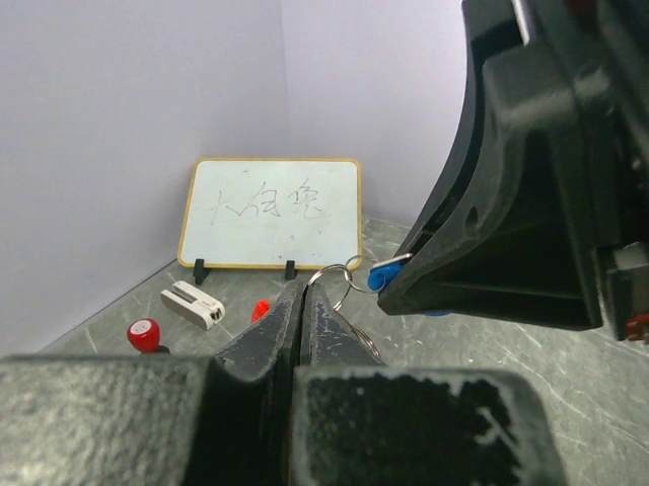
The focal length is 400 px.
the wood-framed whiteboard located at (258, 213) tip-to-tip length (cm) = 29.8
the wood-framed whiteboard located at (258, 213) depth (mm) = 673
